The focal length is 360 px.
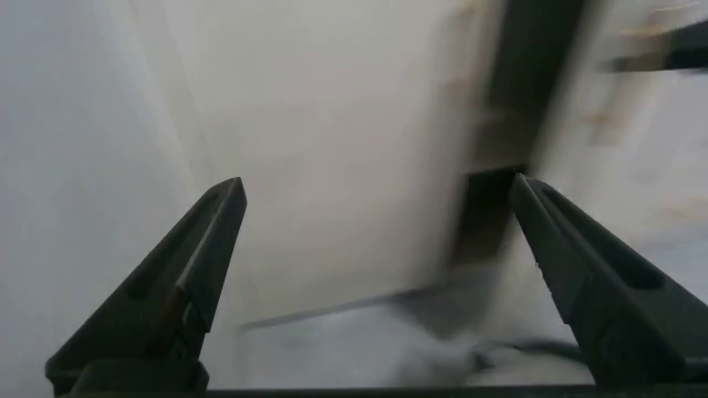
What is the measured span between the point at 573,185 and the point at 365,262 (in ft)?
1.400

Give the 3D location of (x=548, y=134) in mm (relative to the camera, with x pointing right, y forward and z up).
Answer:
(317, 580, 113)

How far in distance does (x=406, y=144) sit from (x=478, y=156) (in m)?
0.134

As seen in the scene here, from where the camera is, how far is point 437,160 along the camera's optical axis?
0.565 meters

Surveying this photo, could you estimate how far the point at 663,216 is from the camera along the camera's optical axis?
0.840m

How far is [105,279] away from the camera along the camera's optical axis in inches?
11.35

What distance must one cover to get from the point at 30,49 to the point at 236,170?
0.850 feet

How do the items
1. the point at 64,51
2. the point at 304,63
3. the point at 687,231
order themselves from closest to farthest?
the point at 64,51 → the point at 304,63 → the point at 687,231

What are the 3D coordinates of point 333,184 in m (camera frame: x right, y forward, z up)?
(-0.029, 0.542, 0.030)

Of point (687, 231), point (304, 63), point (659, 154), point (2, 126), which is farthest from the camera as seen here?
point (687, 231)

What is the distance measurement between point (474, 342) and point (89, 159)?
2.646 ft

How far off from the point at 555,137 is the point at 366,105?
1.122ft

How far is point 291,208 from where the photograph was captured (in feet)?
1.816

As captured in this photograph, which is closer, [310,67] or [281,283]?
[310,67]

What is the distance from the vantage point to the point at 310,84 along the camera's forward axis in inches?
16.80

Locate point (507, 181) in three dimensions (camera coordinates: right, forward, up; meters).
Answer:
(0.278, 0.645, 0.040)

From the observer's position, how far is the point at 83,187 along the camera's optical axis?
0.271 meters

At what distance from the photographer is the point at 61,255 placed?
0.788 ft

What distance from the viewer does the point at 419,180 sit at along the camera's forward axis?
0.583m

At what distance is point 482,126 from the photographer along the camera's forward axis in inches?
21.18

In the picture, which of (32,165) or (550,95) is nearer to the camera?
(32,165)

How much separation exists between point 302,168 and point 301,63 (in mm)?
150
